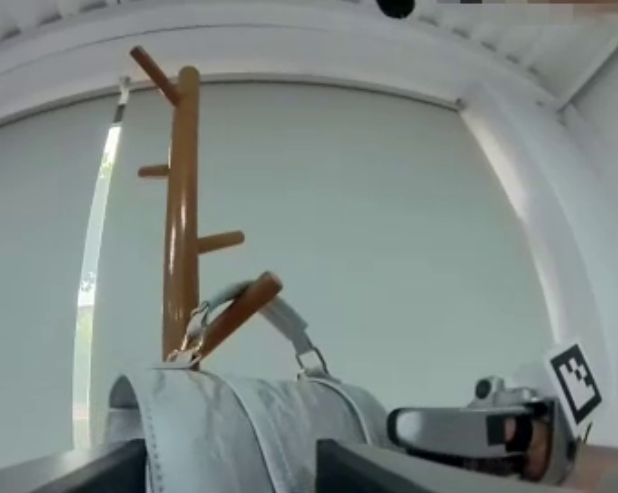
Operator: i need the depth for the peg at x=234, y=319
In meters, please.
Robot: 0.140 m
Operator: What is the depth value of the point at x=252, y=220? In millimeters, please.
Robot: 836 mm
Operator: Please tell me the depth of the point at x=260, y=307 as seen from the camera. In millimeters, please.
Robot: 142 mm
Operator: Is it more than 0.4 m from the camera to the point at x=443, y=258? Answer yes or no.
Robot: yes
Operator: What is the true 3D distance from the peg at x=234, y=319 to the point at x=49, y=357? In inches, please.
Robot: 29.8 in
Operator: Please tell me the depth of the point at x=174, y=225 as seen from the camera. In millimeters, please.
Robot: 242 mm
